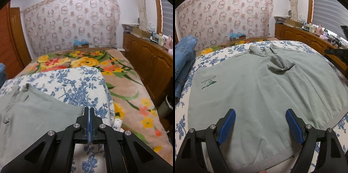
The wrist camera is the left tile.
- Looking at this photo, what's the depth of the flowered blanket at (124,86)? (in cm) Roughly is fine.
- Roughly 57 centimeters from the viewpoint.
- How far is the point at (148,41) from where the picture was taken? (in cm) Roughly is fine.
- Approximately 84 centimeters.
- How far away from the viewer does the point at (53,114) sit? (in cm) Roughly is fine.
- Around 18 centimeters.
